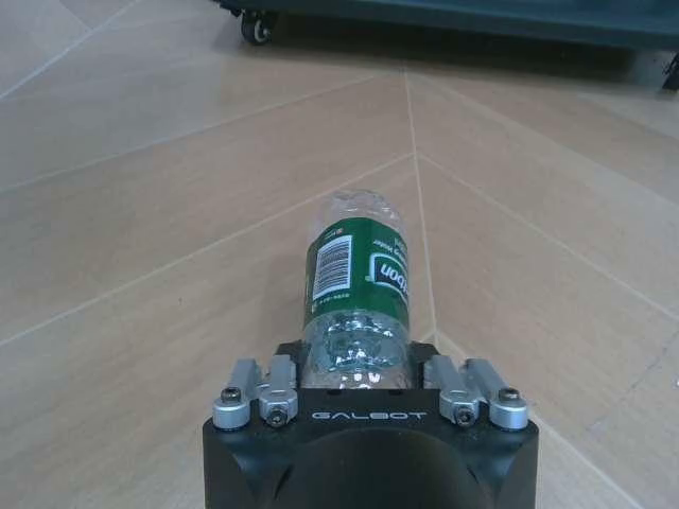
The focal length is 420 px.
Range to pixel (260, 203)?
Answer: 0.323m.
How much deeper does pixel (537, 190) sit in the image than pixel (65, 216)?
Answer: 0.078m.
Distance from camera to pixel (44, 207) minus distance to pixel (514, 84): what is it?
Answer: -0.227m.
